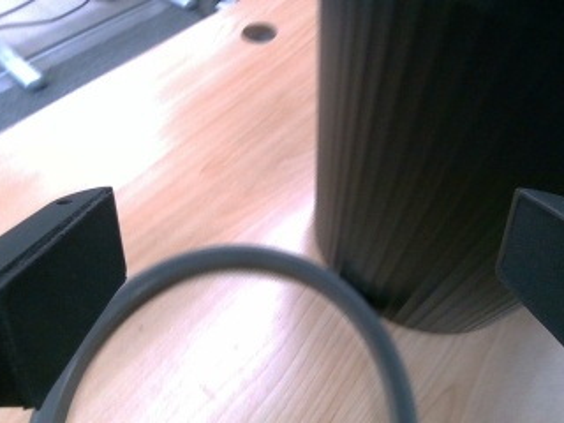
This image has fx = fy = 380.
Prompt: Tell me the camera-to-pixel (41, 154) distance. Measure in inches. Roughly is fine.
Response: 16 inches from the camera.

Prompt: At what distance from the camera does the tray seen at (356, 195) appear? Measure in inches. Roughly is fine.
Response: I can't spot any tray.

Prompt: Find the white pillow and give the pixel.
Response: I don't see the white pillow anywhere in the frame.

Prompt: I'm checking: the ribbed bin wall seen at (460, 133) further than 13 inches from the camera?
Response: Nope

